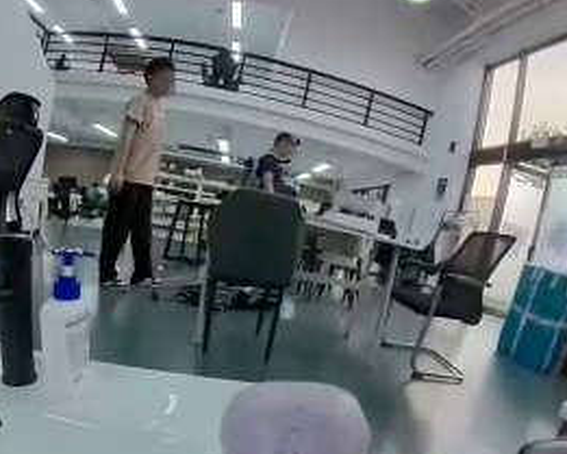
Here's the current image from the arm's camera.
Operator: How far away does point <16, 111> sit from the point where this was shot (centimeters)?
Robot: 137.0 centimeters
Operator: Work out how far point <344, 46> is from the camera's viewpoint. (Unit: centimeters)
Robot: 537.2 centimeters
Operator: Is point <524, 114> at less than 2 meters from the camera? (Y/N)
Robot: N
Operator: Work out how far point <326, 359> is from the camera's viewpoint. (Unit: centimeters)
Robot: 169.2 centimeters
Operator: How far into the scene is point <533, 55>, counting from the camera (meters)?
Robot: 4.282 meters
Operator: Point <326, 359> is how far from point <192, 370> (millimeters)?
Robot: 771 millimeters
